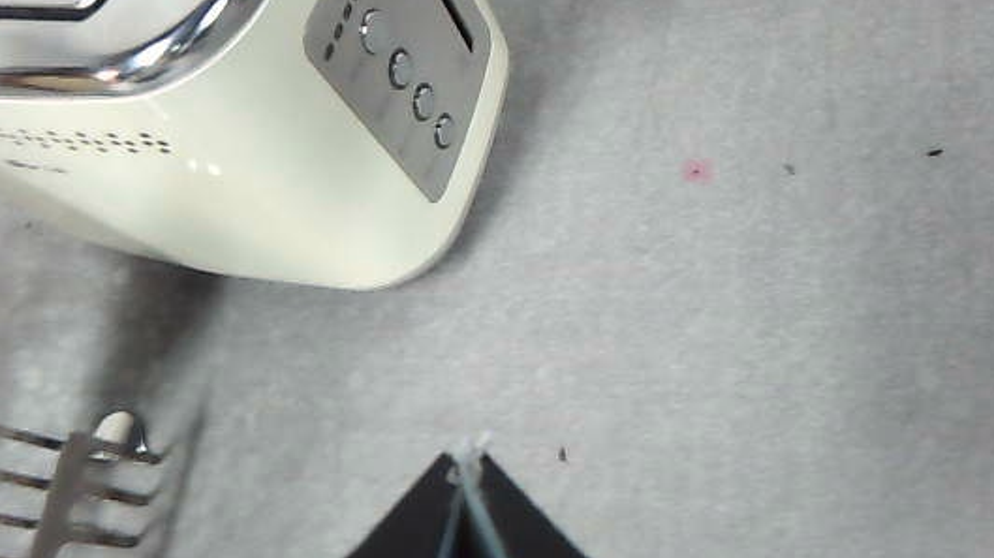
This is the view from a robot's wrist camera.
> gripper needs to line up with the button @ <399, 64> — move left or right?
left
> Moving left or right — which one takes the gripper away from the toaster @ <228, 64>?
right
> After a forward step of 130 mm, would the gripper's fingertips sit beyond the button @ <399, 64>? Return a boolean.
False
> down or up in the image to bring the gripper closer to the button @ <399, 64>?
up
